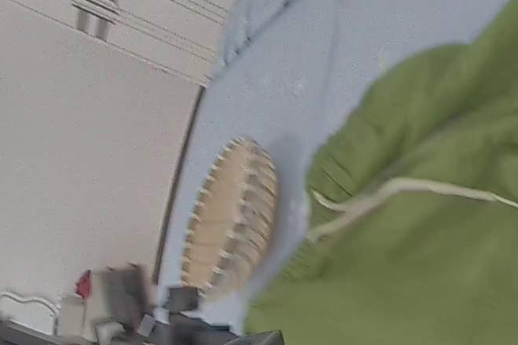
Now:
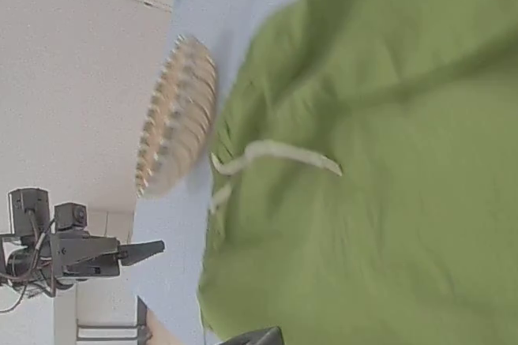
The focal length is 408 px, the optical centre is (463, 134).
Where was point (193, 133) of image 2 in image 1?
[256, 244]
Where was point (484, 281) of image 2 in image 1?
out of view
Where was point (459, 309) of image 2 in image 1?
out of view
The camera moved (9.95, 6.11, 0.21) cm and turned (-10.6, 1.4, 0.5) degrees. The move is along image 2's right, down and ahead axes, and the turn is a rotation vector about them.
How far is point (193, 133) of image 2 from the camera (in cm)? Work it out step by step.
Same point in image 1: (256, 244)
Lens distortion: too large to triangulate
Depth by eye: about 53.0 cm
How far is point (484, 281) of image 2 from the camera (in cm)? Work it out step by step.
Same point in image 1: out of view, so can't triangulate
Depth by eye: about 20.5 cm
